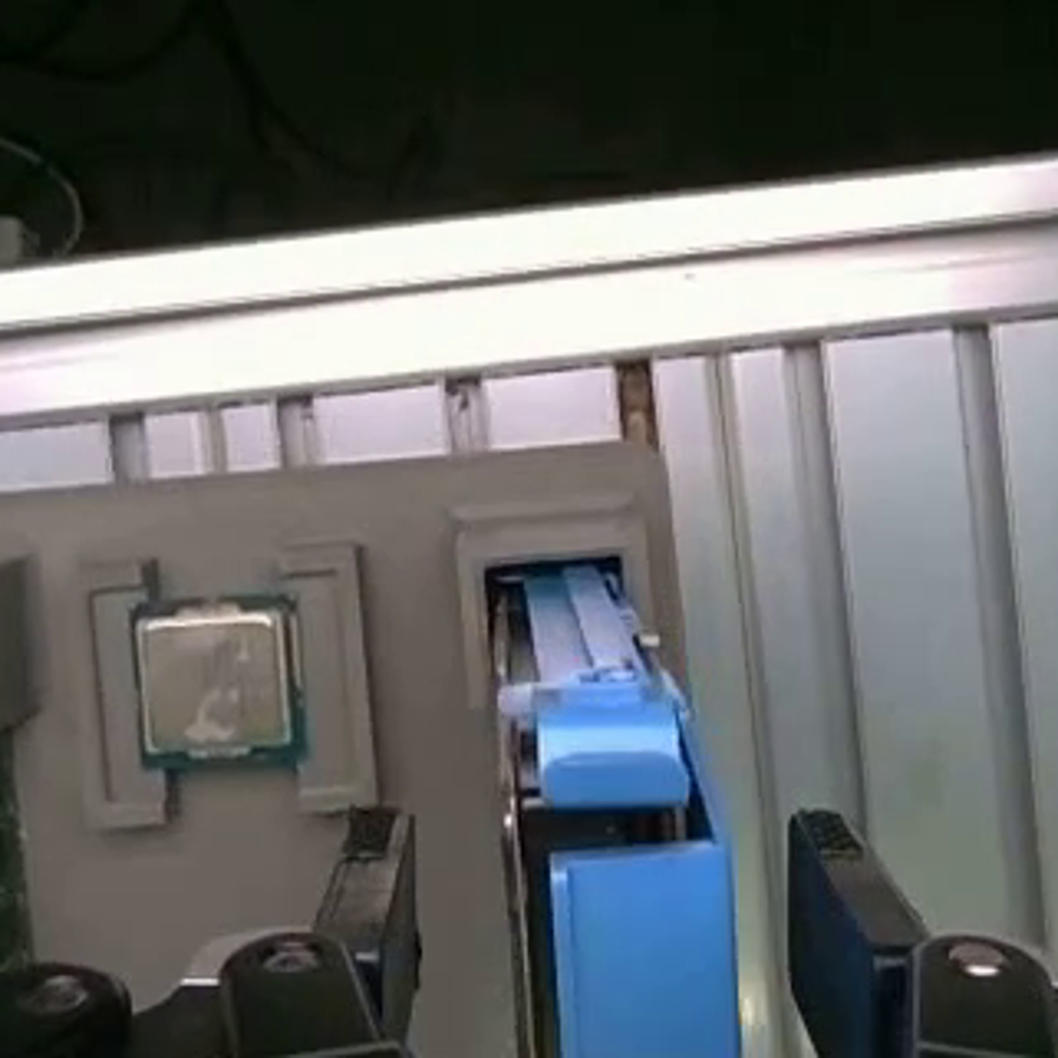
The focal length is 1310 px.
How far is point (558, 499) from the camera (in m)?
0.291
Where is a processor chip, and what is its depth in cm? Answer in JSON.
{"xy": [215, 654], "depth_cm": 28.5}
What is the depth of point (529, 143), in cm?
114.7
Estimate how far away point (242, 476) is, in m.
0.300
